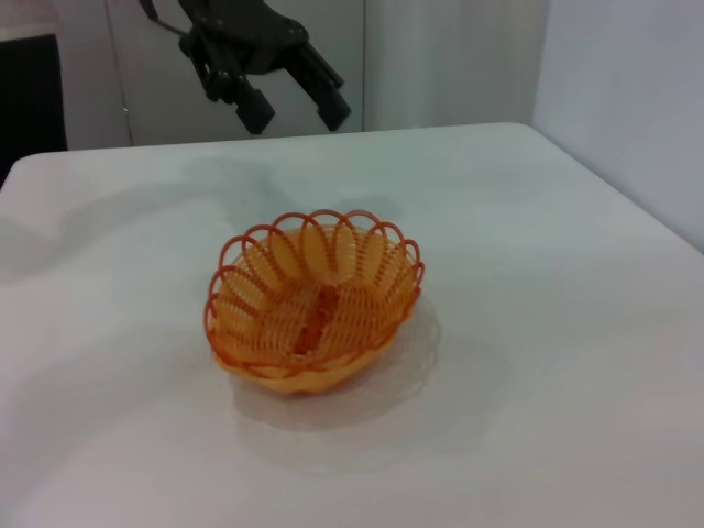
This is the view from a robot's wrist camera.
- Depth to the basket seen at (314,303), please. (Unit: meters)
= 0.499
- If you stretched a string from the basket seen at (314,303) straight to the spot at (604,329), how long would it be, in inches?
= 8.5
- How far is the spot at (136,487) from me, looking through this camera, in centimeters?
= 37.0
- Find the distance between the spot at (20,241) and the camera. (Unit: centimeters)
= 59.2
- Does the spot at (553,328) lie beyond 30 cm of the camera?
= yes
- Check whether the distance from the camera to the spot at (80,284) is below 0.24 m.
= no
